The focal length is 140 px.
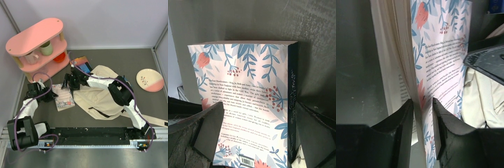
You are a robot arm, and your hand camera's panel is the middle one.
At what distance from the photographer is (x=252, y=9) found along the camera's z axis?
152mm

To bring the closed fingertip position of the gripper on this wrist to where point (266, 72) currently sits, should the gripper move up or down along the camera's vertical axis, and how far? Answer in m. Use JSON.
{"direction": "up", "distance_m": 0.033}

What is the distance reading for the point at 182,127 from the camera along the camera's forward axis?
8.1 centimetres

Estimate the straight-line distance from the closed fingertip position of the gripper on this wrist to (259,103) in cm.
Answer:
0.6

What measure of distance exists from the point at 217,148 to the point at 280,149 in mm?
110

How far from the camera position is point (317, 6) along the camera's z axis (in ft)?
0.34

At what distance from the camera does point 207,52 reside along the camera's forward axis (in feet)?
0.54

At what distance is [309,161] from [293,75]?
73mm

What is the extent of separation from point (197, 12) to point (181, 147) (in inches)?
9.43

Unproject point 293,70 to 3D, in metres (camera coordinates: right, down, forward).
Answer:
(0.040, -0.013, 0.128)

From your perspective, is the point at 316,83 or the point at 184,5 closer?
the point at 316,83

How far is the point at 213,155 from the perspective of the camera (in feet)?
0.38

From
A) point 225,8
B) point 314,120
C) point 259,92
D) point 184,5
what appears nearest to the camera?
point 314,120

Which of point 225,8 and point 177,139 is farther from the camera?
point 225,8

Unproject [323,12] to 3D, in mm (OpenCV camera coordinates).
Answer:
(55, -55, 101)

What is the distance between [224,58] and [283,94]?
0.08 metres

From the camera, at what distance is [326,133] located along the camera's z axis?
0.07 metres

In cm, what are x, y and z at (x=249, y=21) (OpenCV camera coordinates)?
(-0.3, -7.3, 16.1)

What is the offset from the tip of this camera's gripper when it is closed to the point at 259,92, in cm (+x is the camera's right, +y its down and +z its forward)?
(0.0, -1.2, 0.0)

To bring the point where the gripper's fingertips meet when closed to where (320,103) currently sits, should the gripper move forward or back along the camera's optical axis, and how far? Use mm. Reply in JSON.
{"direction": "back", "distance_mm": 21}

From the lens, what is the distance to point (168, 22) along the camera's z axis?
0.40m

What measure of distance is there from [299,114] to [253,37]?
102 mm

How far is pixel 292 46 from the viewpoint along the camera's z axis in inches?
4.61

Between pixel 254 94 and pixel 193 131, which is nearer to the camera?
pixel 193 131

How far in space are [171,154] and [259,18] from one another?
5.53 inches

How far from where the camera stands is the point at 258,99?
15.2 centimetres

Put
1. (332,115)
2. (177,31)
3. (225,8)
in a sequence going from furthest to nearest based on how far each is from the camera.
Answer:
(177,31), (225,8), (332,115)
